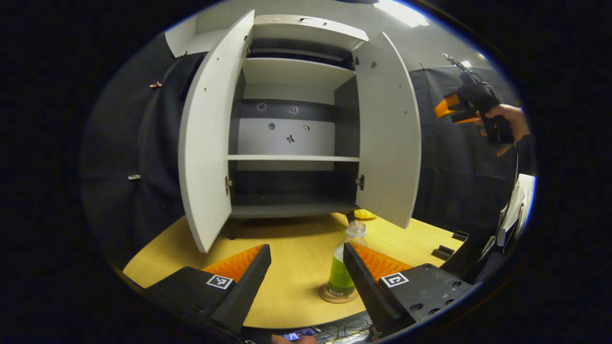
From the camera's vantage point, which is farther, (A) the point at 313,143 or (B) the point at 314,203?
(A) the point at 313,143

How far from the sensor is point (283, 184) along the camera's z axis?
764 millimetres

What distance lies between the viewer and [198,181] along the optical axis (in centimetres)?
22.5

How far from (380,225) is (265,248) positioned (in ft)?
2.178

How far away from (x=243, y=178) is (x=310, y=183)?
342mm

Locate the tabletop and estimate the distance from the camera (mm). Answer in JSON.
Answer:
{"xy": [287, 267], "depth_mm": 360}

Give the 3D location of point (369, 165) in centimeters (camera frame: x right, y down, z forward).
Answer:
(22.5, -3.6, 49.7)

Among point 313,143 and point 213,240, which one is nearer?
point 213,240

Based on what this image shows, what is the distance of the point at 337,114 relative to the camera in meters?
0.735

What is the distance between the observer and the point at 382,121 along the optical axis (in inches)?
16.46

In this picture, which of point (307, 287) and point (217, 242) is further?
point (217, 242)

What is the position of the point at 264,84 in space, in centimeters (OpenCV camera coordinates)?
(-21.3, -53.5, 65.9)

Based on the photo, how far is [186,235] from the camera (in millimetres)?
433

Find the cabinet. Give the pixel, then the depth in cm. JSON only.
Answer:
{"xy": [291, 138], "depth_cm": 74.1}

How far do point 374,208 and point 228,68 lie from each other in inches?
26.10

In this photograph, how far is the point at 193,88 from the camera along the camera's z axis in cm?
16.0

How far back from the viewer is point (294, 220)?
68.4cm

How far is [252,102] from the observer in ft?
2.168

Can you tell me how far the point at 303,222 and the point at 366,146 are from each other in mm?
457
